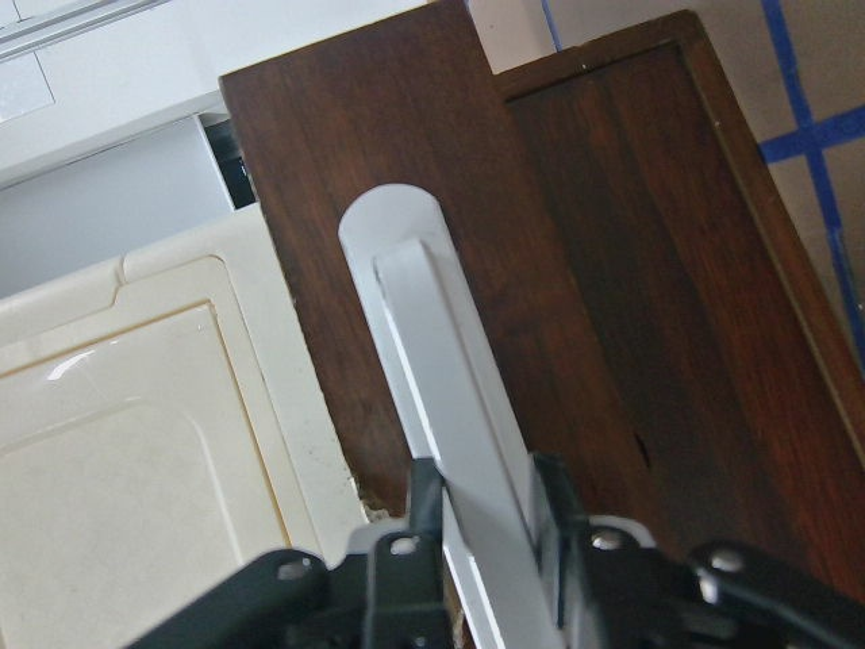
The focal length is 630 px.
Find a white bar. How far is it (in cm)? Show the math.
Position in the image: (433, 380)
Opposite edges: (407, 438), (509, 404)
Size in the image = sqrt((509 - 407)^2 + (438 - 404)^2) = 108 px
True size ≈ 2.7 cm
Depth = focal length * true size / size in the image = 630 * 2.7 / 108 = 15.8 cm
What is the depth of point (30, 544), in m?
0.267
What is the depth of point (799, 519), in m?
0.252
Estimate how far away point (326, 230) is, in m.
0.181
